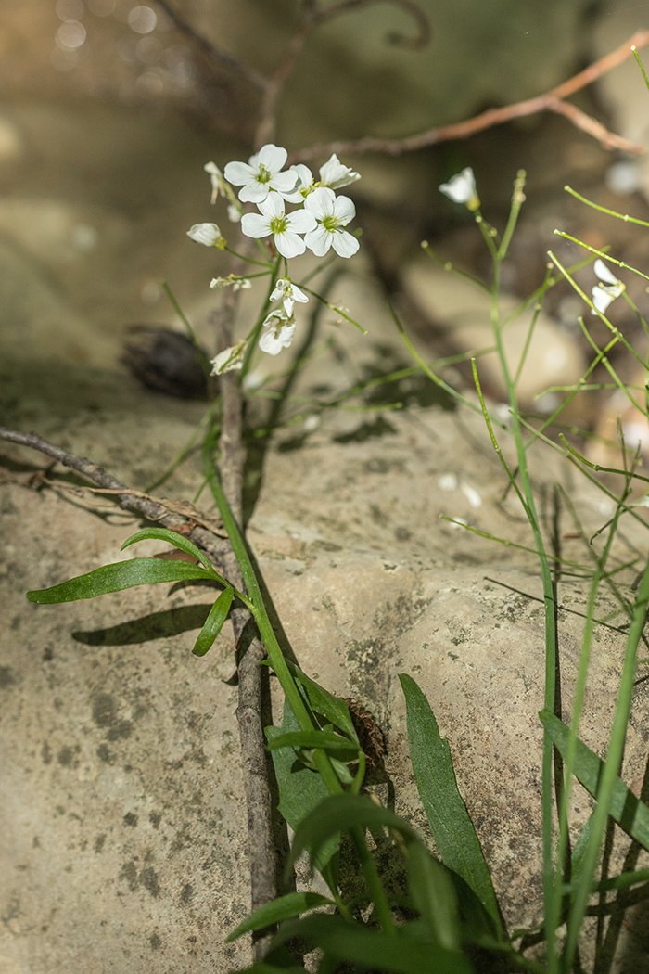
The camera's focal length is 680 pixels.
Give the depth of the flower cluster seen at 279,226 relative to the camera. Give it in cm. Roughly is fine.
About 13 cm.

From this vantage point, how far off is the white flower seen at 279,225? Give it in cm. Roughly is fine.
Close to 13 cm.

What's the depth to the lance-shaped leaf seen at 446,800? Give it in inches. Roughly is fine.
Looks like 5 in.

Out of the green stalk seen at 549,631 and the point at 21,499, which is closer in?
I'd say the green stalk seen at 549,631.

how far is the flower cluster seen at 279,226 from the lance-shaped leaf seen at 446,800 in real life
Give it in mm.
Estimated: 115 mm.

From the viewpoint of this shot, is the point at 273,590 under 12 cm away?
No.

